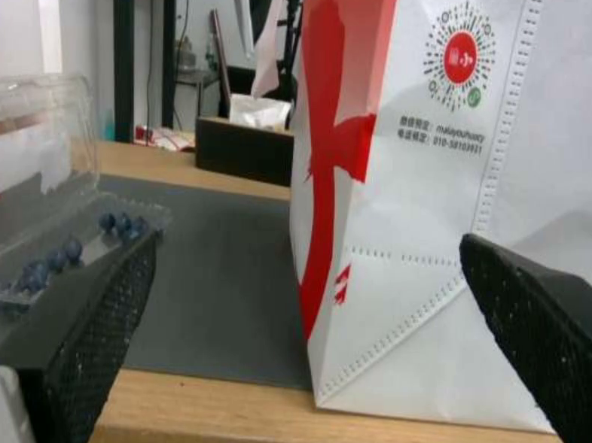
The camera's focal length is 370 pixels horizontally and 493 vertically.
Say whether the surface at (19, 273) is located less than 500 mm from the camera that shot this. yes
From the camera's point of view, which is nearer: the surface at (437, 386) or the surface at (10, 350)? the surface at (10, 350)
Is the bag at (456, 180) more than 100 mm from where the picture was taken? yes
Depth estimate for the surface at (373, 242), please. about 228 mm
